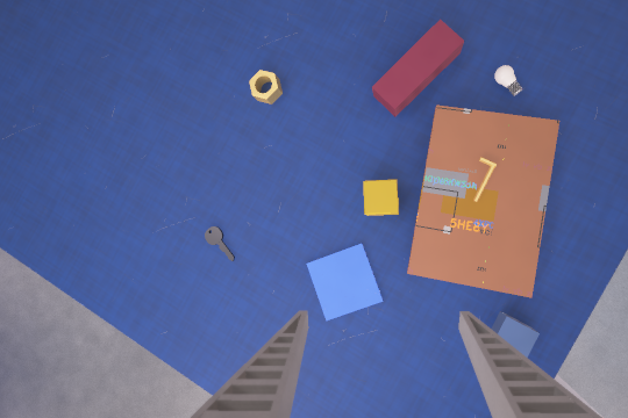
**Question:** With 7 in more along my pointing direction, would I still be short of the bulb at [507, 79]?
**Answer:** yes

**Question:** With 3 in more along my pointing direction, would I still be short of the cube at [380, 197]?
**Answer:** yes

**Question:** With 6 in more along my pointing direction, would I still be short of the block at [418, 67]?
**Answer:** yes

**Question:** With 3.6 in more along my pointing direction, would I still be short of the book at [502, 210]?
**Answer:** yes

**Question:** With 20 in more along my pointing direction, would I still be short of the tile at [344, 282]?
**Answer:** no

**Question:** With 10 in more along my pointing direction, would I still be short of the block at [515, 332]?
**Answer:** no

